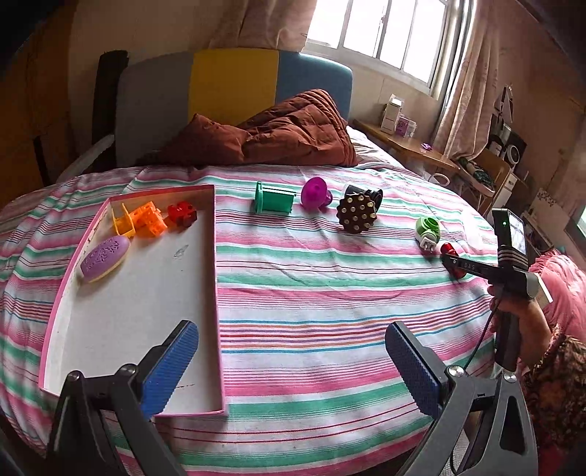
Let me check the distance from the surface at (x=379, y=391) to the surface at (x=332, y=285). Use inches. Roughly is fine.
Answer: The distance is about 5 in.
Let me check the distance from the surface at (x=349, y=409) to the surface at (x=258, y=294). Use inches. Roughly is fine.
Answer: The distance is about 6 in.
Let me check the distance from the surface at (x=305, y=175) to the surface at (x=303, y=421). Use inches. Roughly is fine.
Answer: The distance is about 18 in.
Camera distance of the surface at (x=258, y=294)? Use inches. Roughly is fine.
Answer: Approximately 9 in.
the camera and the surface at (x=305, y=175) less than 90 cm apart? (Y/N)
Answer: Y
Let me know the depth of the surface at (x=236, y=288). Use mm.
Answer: The camera is 231 mm from the surface at (x=236, y=288).
